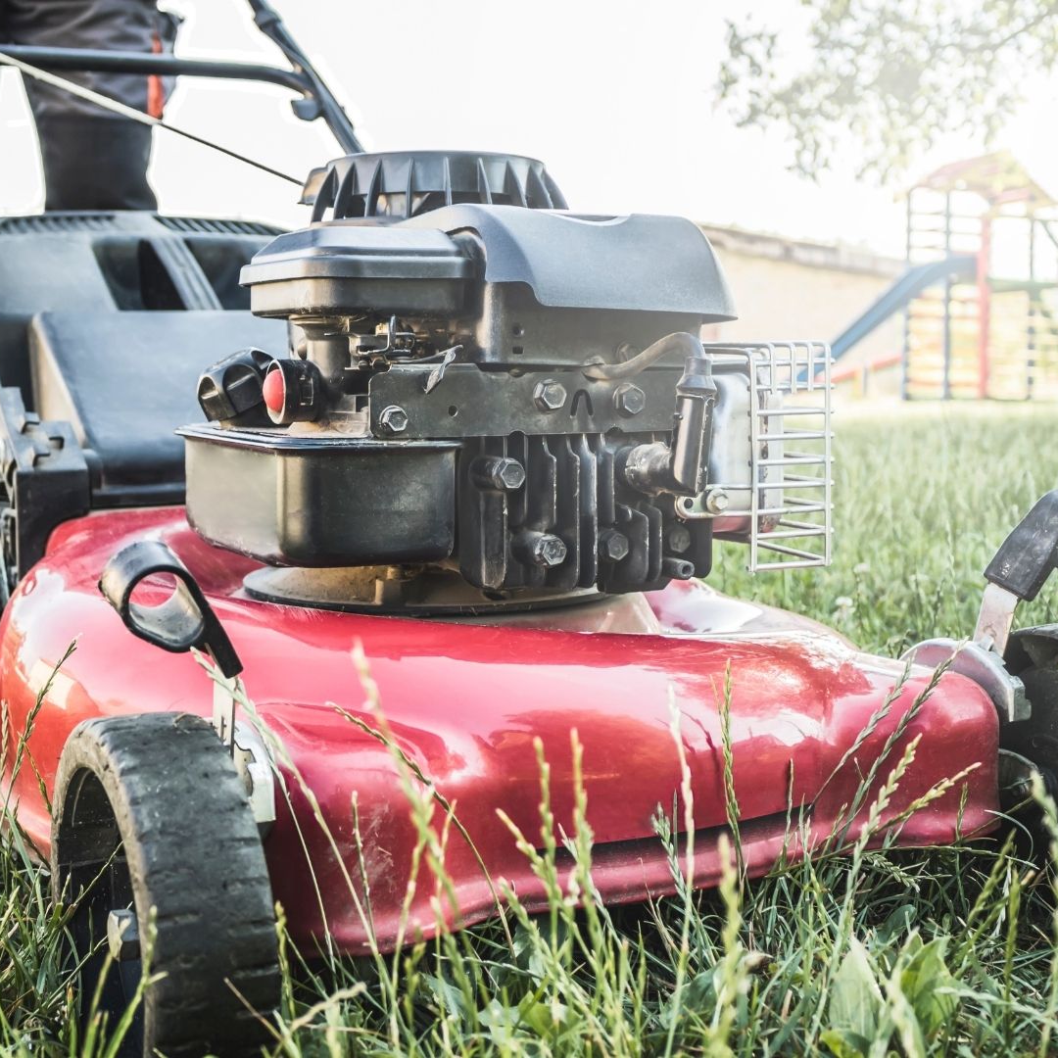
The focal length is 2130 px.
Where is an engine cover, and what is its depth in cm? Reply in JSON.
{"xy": [467, 390], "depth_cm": 122.6}
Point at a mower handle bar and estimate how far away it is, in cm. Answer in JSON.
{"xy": [134, 65], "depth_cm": 165.0}
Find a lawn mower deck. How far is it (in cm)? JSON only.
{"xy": [494, 735], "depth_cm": 111.7}
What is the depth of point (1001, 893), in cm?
118.2
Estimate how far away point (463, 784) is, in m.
1.10
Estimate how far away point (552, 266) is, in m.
1.21
